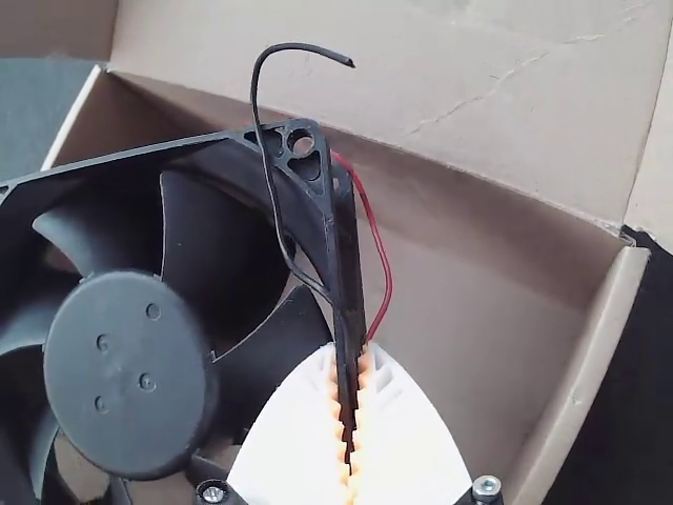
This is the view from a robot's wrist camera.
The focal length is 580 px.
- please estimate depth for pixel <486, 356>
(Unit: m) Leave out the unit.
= 0.197
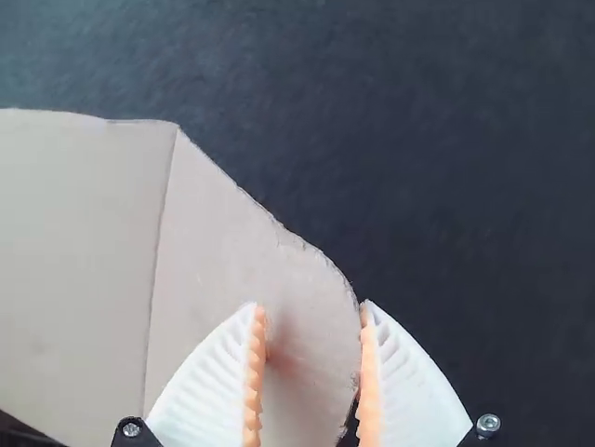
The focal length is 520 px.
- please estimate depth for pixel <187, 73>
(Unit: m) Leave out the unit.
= 0.363
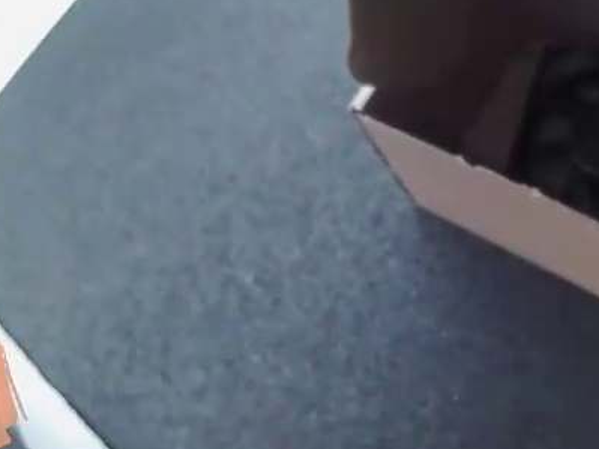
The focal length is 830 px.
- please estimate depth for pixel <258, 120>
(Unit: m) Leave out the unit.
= 0.500
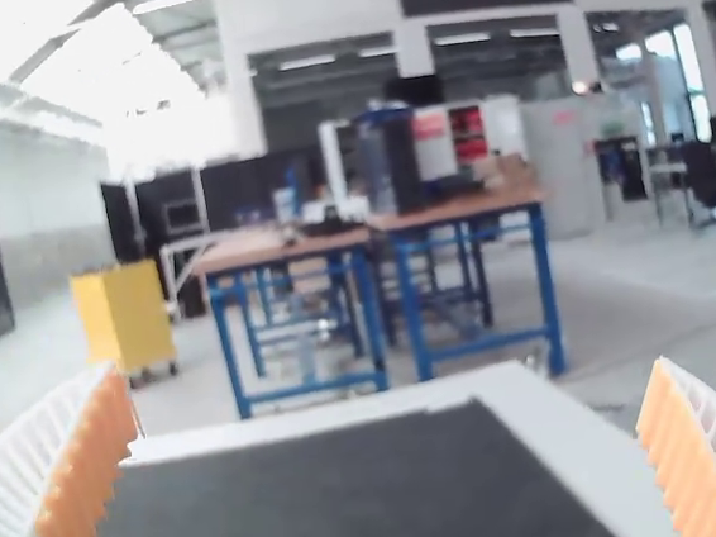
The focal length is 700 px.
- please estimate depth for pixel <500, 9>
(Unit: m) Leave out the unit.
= 5.086
